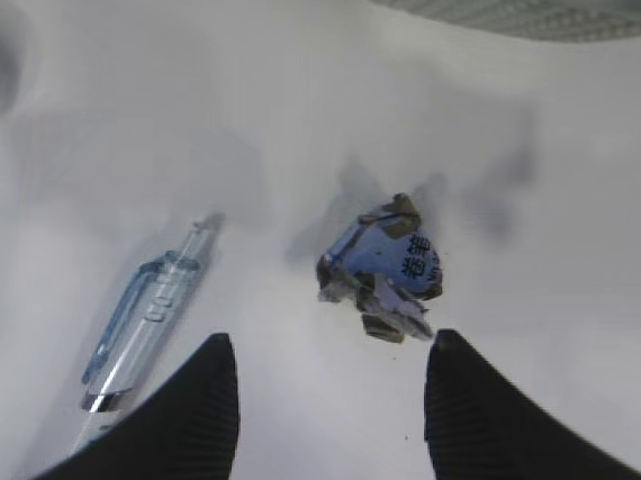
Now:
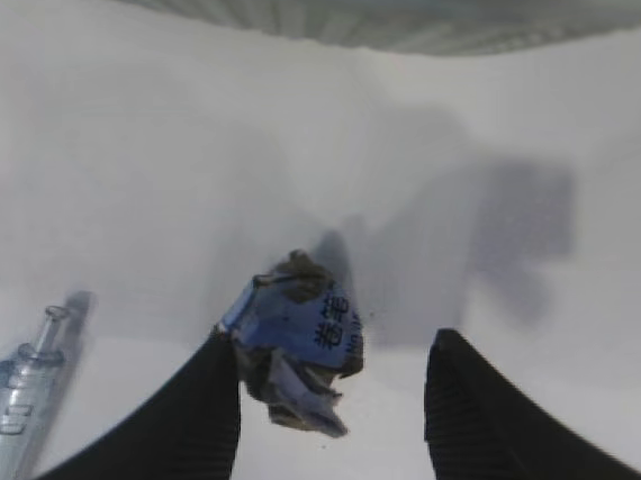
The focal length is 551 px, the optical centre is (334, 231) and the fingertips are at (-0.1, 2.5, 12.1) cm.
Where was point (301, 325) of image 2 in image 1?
[391, 258]
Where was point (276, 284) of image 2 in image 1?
[378, 222]
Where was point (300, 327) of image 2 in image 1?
[391, 260]
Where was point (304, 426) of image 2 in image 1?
[392, 338]
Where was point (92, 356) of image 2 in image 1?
[218, 268]
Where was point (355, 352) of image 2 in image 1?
[436, 280]
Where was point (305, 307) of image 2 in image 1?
[398, 242]
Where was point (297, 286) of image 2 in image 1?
[398, 222]
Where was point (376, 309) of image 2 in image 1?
[450, 250]
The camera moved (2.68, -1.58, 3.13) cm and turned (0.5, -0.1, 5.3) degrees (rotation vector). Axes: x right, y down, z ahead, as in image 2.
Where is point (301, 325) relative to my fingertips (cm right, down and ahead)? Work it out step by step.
Match in image 1: (391, 258)
Lens distortion: small
With the camera's turn undone = (391, 258) rotated by (-0.5, 0.1, -5.3) degrees = (394, 257)
Parallax in x = 394 − 301 = 93 px
Pixels from centre = 394 − 334 = 60 px
Depth = (focal length × move right − pixels from centre × move ahead) ÷ parallax = (551 × 2.68 − 60 × 3.13) ÷ 93 = (1476.68 − 187.8) ÷ 93 = 1288.88 ÷ 93 = 13.9 cm
Right of the camera = (x − centre x) × depth ÷ focal length = (301 − 334) × 13.9 ÷ 551 = -0.8 cm
Down from the camera = (y − centre y) × depth ÷ focal length = (325 − 231) × 13.9 ÷ 551 = 2.4 cm
From the fingertips = (right, down, depth) − fingertips = (-0.8, 2.4, 13.9) − (-0.1, 2.5, 12.1) = (-0.7, -0.1, 1.8) cm
Would closing now pinch that exact spot? no
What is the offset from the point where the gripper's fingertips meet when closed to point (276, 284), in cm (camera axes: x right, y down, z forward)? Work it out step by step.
Match in image 1: (378, 222)
Lens distortion: small
With the camera's turn undone = (378, 222) rotated by (-0.5, 0.1, -5.3) degrees = (378, 223)
Parallax in x = 378 − 276 = 102 px
Pixels from centre = 378 − 334 = 44 px
Depth = (focal length × move right − pixels from centre × move ahead) ÷ parallax = (551 × 2.68 − 44 × 3.13) ÷ 102 = (1476.68 − 137.72) ÷ 102 = 1338.96 ÷ 102 = 13.1 cm
Right of the camera = (x − centre x) × depth ÷ focal length = (276 − 334) × 13.1 ÷ 551 = -1.4 cm
Down from the camera = (y − centre y) × depth ÷ focal length = (284 − 231) × 13.1 ÷ 551 = 1.3 cm
From the fingertips = (right, down, depth) − fingertips = (-1.4, 1.3, 13.1) − (-0.1, 2.5, 12.1) = (-1.3, -1.2, 1.0) cm
Would closing now pinch that exact spot? maybe
